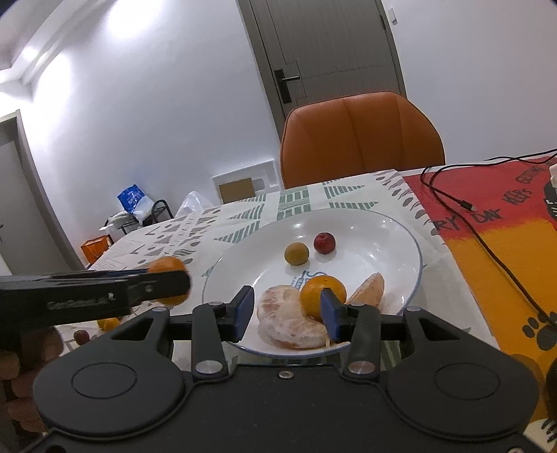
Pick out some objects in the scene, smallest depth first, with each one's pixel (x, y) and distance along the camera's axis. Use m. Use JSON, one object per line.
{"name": "orange fruit", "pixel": [310, 293], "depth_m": 0.211}
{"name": "small red fruit", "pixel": [81, 337], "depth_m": 0.252}
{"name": "orange fruit", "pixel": [109, 324], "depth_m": 0.259}
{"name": "white plate", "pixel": [368, 243], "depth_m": 0.274}
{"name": "small red fruit", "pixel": [324, 243], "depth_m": 0.293}
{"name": "orange leather chair", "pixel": [352, 135], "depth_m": 0.722}
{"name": "gray door", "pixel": [316, 50], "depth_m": 1.348}
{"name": "clear plastic bag", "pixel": [194, 201], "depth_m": 1.714}
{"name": "blue plastic package", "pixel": [132, 199], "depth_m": 1.784}
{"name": "orange box", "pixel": [93, 249], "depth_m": 2.071}

